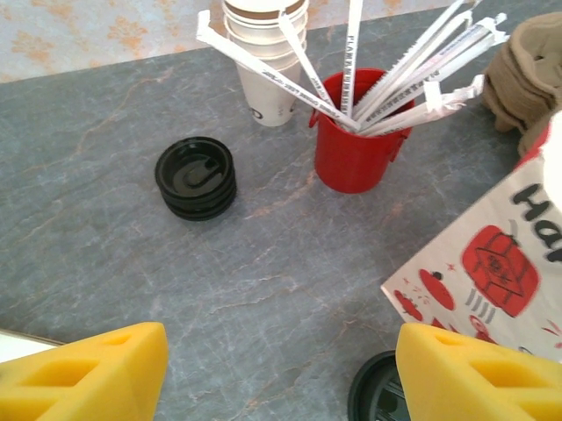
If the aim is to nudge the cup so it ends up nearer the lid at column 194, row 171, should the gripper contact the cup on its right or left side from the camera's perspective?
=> Right.
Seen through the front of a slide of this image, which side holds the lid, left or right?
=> Left.
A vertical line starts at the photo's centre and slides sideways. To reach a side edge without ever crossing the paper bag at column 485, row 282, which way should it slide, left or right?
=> Left.
